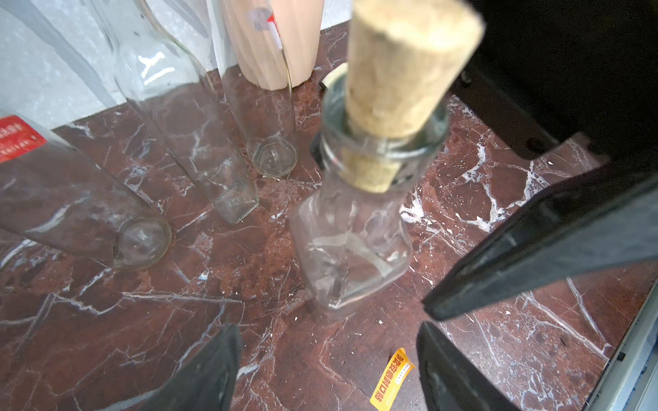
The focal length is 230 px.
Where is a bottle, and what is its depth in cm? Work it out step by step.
Pixel: (67, 206)
Edge pixels: (57, 248), (91, 159)
Apparent span = √((91 - 57)² + (248 - 159)²) = 95 px
Actual span ≈ 7.8 cm
Distance = focal length × actual span / apparent span = 230 × 7.8 / 95 = 18.9 cm
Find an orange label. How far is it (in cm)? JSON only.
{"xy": [398, 367], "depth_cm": 24.7}
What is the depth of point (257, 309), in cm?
26.9
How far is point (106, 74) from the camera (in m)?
0.398
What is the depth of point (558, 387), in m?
0.246
